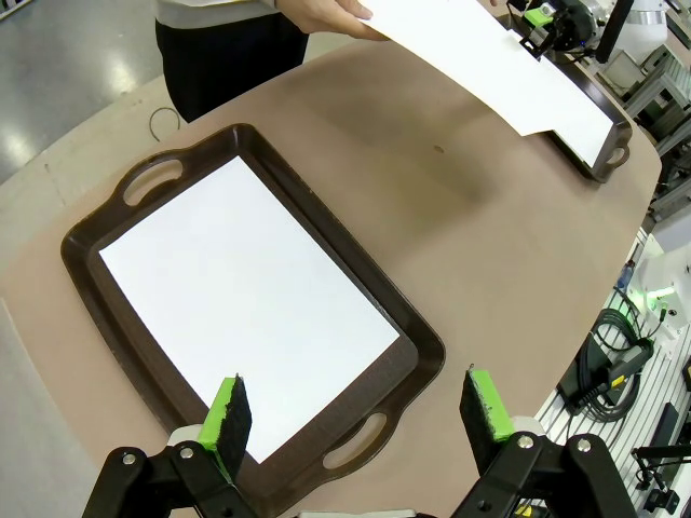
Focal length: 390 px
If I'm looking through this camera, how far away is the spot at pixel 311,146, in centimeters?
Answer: The camera is separated from the spot at pixel 311,146 by 50.4cm.
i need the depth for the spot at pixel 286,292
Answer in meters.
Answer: The estimated depth of the spot at pixel 286,292 from the camera is 0.428m.
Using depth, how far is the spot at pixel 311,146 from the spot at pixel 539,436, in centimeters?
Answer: The distance of the spot at pixel 311,146 from the spot at pixel 539,436 is about 47.1cm.
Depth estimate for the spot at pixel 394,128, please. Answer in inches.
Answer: The camera is separated from the spot at pixel 394,128 by 21.4in.
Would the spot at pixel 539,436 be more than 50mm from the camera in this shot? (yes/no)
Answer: Yes.
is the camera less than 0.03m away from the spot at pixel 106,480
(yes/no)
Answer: No.
